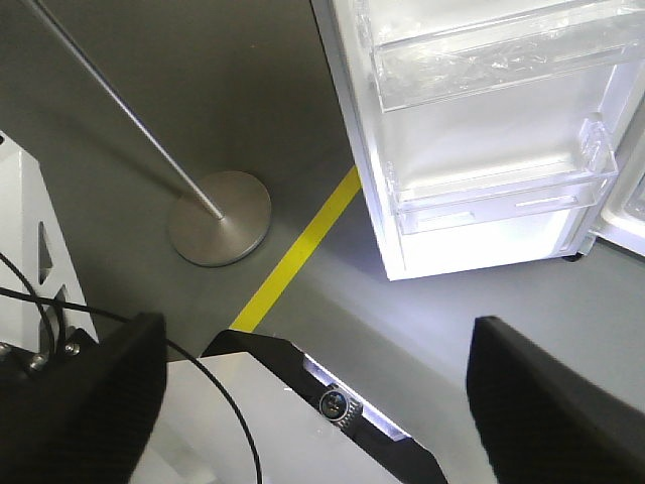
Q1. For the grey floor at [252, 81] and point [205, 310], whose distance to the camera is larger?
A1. The grey floor at [252, 81].

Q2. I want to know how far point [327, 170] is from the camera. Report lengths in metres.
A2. ~1.31 m.

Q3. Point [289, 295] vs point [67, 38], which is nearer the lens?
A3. Point [67, 38].

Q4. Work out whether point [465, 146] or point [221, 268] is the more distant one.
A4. Point [221, 268].

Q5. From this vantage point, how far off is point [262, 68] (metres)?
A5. ~1.56 m.

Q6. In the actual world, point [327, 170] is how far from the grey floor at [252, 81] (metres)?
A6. ~0.44 m.

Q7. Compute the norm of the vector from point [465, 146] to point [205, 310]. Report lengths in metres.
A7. ~0.78 m.

